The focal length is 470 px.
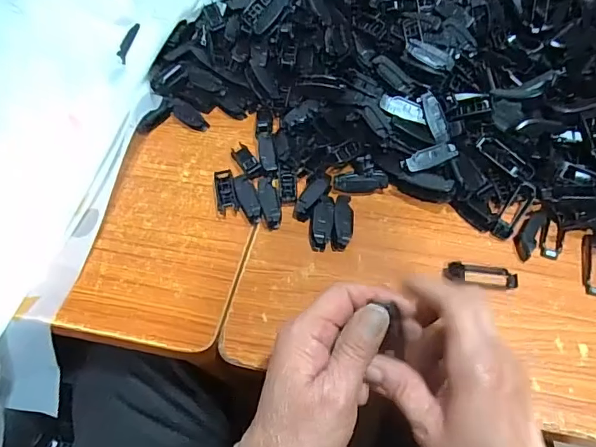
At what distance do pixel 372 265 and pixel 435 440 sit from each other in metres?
0.165

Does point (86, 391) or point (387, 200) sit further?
point (86, 391)

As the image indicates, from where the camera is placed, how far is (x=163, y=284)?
1.336 ft

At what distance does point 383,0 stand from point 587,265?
0.336 metres

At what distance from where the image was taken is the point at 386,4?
0.498 meters

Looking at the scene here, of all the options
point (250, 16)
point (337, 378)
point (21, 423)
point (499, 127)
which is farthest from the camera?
point (21, 423)

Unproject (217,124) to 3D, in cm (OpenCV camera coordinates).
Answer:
(-8.6, -10.5, 50.4)

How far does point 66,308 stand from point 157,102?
0.223 m

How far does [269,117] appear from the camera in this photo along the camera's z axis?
46.6 cm

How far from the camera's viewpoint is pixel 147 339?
382 millimetres

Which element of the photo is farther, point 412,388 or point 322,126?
point 322,126

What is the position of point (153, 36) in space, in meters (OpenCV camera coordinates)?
(-0.158, -0.205, 0.520)

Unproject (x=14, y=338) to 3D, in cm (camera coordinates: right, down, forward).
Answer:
(-24.0, 9.8, 41.0)

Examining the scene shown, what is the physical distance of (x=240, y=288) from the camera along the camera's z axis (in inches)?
15.69

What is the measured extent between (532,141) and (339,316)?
27.2 cm

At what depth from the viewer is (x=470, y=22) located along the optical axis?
1.615ft

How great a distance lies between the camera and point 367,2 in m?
0.498

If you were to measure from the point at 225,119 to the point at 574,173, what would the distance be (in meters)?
0.347

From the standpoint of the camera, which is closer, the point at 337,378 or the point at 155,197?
the point at 337,378

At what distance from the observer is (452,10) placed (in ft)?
1.637

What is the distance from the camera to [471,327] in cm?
26.3

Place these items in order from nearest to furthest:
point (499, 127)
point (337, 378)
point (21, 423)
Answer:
point (337, 378)
point (499, 127)
point (21, 423)

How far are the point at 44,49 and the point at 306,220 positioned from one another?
1.027 ft
